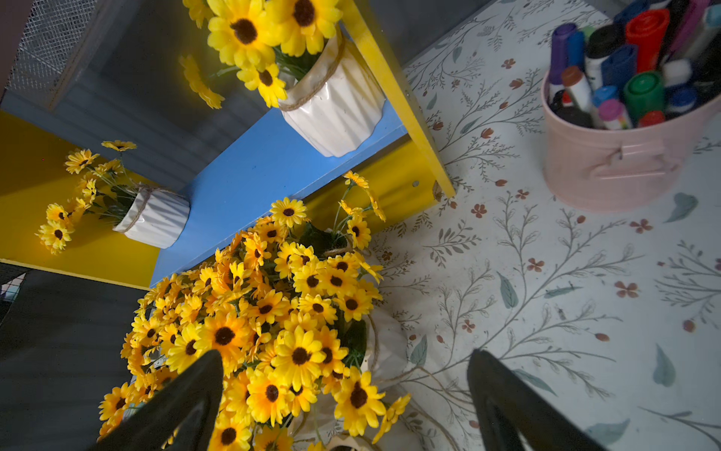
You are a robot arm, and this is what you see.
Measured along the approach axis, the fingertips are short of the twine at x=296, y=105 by 7 inches.
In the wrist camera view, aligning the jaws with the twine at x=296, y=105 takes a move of 2 inches left and 3 inches up.
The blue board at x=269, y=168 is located 12 inches from the end effector's fingertips.
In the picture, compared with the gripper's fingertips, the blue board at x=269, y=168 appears higher.
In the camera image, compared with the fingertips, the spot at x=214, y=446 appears lower.
